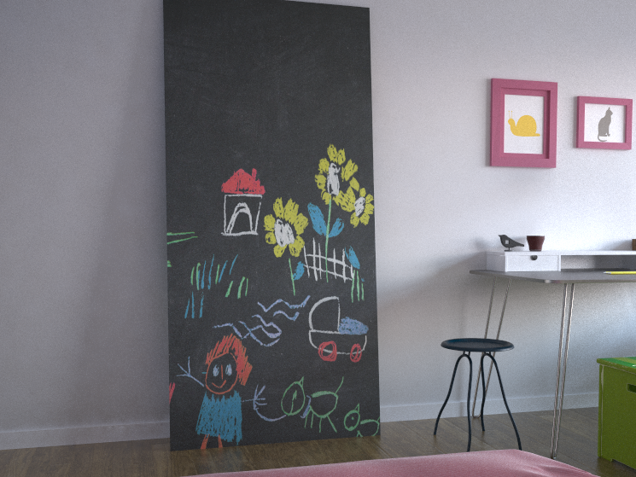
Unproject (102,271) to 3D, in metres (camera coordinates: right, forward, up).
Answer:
(-0.95, 3.39, -0.15)

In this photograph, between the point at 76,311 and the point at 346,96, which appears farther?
the point at 346,96

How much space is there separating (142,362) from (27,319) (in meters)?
0.52

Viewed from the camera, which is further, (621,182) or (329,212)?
(621,182)

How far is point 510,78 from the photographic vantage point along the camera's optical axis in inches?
152

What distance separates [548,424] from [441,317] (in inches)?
29.2

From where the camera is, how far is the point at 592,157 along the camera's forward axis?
399 centimetres

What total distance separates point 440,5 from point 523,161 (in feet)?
2.90

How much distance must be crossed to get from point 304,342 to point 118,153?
118 cm

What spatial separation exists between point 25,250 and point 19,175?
1.06ft

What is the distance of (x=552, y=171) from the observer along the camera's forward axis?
12.9ft

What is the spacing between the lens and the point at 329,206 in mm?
3512

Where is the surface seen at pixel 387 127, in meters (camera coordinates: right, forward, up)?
(0.34, 3.71, 0.54)

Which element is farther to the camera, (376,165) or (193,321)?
(376,165)

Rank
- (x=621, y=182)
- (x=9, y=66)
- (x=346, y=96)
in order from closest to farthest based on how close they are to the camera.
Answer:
1. (x=9, y=66)
2. (x=346, y=96)
3. (x=621, y=182)

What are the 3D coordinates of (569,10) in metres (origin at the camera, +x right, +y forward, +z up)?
(1.31, 3.95, 1.19)

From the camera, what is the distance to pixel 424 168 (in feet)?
12.3

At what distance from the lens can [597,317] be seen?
4.02 meters

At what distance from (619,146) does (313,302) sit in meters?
1.89

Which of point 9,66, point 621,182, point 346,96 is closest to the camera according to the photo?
point 9,66

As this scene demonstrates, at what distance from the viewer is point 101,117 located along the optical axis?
338 cm

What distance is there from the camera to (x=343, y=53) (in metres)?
3.59

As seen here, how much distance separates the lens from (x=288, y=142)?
3.49 metres
